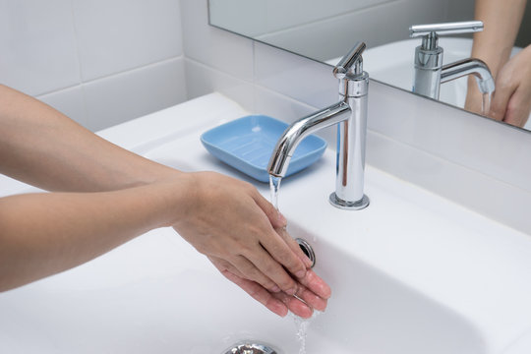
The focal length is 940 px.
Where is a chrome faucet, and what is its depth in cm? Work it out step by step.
Pixel: (346, 133)
Edge pixels: (330, 202), (358, 42)
Span in pixels = sqrt((358 - 330)^2 + (202 - 42)^2) = 162 px
Physical span ≈ 15.1 cm
Distance = focal length * physical span / span in pixels = 940 * 15.1 / 162 = 87.6 cm
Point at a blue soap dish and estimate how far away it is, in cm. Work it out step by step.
Pixel: (258, 146)
Edge pixels: (201, 139), (323, 152)
Span in pixels = sqrt((323 - 201)^2 + (152 - 139)^2) = 123 px
Physical span ≈ 13.6 cm
Distance = focal length * physical span / span in pixels = 940 * 13.6 / 123 = 103.9 cm
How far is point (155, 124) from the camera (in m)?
1.099
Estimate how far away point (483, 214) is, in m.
0.910
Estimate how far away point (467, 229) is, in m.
0.895
